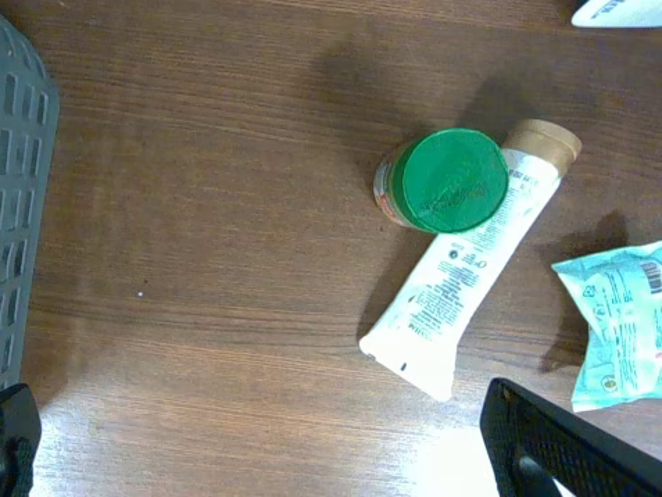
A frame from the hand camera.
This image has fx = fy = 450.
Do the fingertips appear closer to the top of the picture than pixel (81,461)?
Yes
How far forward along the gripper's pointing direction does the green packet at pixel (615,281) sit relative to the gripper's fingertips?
21.2 centimeters
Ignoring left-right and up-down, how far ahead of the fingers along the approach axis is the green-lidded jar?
19.7 centimeters
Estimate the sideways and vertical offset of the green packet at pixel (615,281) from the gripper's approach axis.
Right: 25.6 centimeters, down: 9.3 centimeters
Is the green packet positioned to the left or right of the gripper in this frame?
Right
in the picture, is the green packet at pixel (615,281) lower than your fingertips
No
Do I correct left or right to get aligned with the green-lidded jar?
Right
